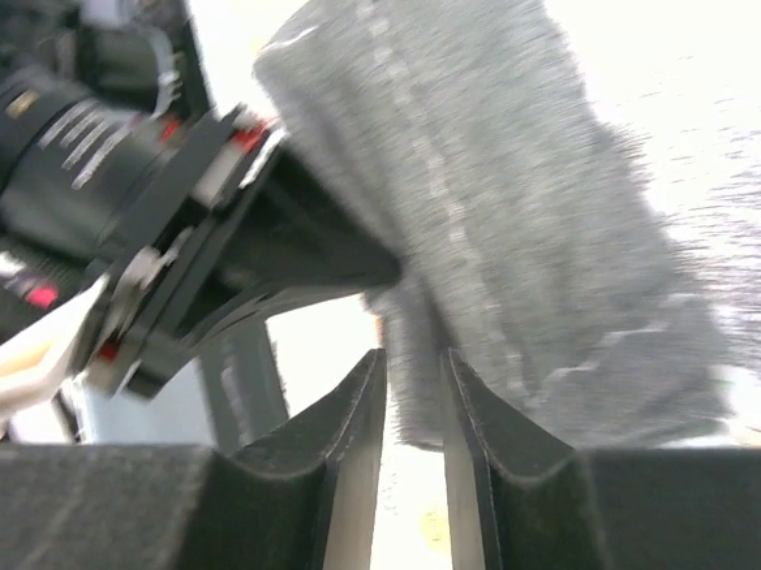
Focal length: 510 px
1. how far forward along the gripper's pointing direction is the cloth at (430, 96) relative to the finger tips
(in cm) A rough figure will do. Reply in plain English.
14cm in the pointing direction.
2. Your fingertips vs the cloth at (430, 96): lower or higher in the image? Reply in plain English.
The fingertips are lower in the image.
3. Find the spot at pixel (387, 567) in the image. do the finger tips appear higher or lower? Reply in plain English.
The finger tips are higher in the image.
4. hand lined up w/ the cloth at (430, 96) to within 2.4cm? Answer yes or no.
yes
